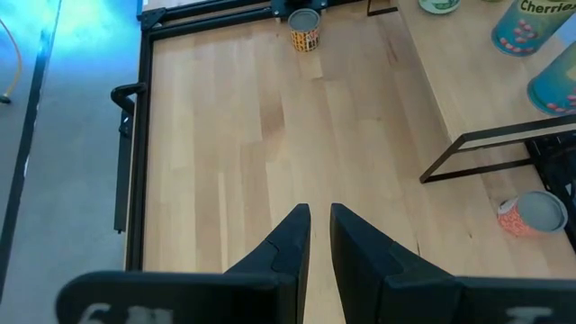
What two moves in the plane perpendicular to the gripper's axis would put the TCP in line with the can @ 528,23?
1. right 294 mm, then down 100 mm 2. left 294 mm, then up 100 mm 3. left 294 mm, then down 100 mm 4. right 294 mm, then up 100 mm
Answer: 4
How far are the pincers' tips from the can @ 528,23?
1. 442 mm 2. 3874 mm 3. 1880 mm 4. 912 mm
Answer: 1
